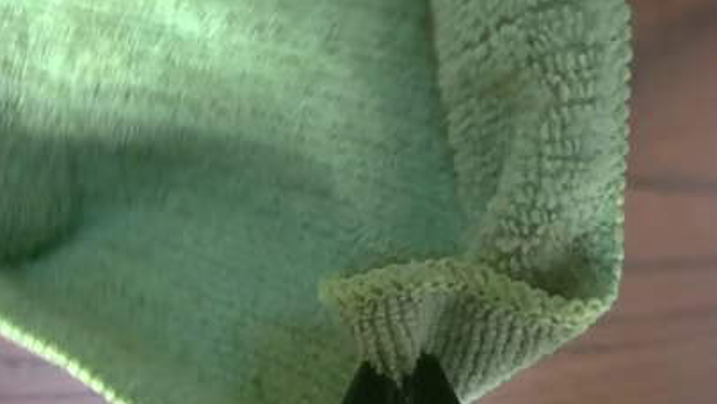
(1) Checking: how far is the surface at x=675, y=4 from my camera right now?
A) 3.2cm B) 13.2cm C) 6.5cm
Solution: B
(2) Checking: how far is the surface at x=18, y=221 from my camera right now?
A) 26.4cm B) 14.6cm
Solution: B
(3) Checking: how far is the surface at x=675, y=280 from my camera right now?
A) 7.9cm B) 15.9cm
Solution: B
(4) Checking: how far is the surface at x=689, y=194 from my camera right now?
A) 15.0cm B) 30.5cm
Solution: A
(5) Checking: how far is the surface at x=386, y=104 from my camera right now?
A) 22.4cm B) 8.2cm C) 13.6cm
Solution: C
